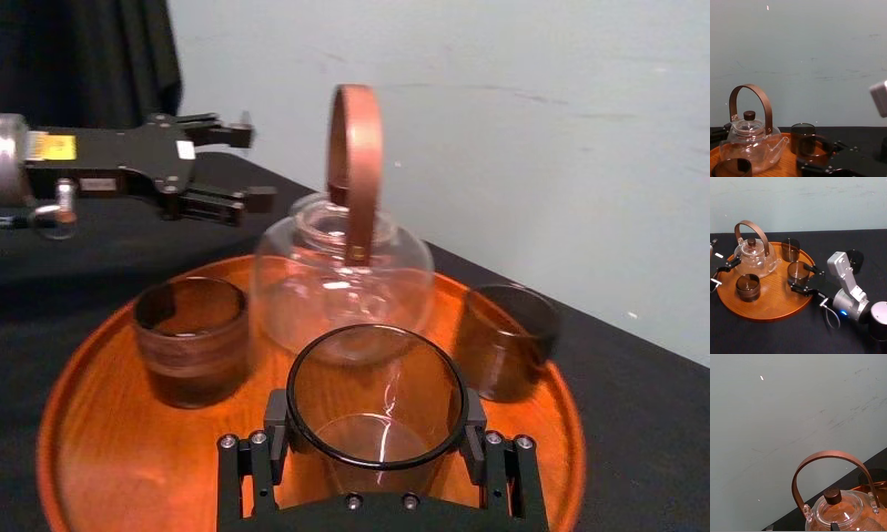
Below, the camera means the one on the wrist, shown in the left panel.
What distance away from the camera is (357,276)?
0.286m

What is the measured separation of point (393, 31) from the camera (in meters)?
0.490

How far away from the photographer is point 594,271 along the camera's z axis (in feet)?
1.331

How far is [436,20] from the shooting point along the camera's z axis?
449 mm

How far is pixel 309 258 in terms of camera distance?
300 mm

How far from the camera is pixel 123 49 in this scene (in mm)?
802

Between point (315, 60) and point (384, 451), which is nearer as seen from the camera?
point (384, 451)

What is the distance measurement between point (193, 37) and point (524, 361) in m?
0.822

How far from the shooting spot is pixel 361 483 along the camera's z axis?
149mm

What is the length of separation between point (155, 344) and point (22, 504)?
9.8 centimetres

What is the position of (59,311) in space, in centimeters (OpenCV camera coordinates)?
(-24.7, 3.3, 35.9)

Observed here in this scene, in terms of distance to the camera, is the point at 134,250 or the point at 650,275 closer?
the point at 650,275

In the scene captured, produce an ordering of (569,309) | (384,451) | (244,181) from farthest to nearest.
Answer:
1. (244,181)
2. (569,309)
3. (384,451)

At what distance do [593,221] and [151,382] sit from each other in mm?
383

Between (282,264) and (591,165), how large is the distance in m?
0.285

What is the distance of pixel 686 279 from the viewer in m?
0.355

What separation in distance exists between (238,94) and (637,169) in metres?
0.625

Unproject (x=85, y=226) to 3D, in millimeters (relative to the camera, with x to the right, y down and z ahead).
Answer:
(-316, -55, 503)

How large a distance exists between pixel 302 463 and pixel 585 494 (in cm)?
17.8

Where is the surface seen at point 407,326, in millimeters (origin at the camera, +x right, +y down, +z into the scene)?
(35, 38, 308)

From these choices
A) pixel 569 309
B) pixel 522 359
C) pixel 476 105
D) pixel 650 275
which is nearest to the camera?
pixel 522 359

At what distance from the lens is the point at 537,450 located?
0.263 metres
